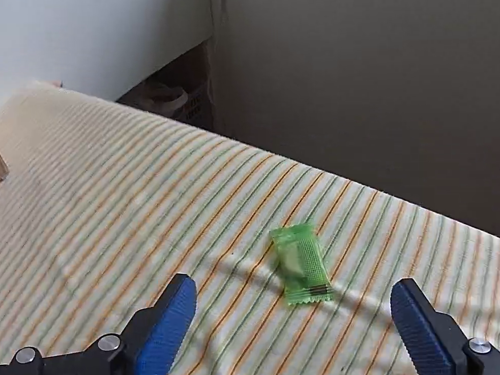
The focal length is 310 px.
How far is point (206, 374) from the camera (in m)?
0.125
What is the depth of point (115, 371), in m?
0.060
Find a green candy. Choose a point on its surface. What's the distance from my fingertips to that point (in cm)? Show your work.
Where the fingertips would meet: pixel (292, 284), depth ~ 12.9 cm
Green candy: pixel (300, 266), depth ~ 16.1 cm
Ahead = object depth - fingertip depth = 16.1 - 12.9 = 3.2 cm
Right of the fingertips ~ 0.5 cm
Down from the fingertips ~ -0.1 cm
Distance = sqrt(ahead**2 + right**2 + down**2) = sqrt(3.2**2 + 0.5**2 + (-0.1)**2) = 3.2 cm
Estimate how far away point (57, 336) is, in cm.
12.5
